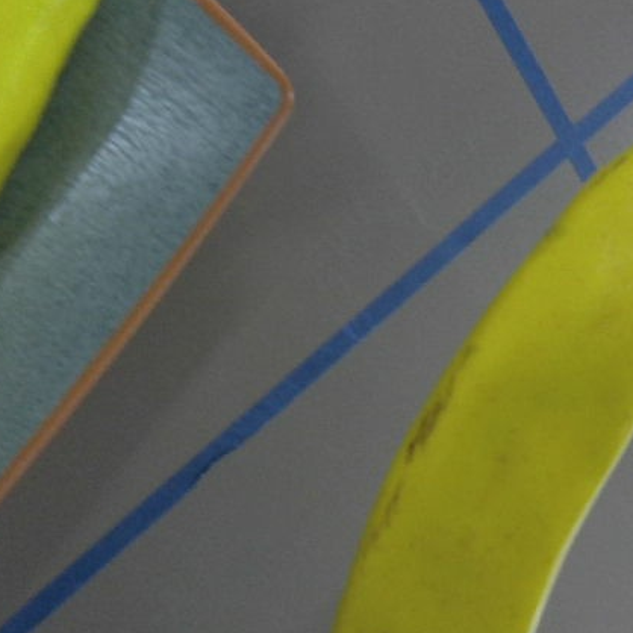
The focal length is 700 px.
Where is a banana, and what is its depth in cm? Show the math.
Position in the image: (520, 436)
Edges: (460, 351), (628, 442)
Apparent size = √((628 − 460)² + (442 − 351)²) = 191 px
Physical size ≈ 3.0 cm
Depth = focal length × physical size / apparent size = 700 × 3.0 / 191 = 11.0 cm
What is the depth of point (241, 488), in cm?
30.5
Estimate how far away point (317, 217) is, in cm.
29.5
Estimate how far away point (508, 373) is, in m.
0.112
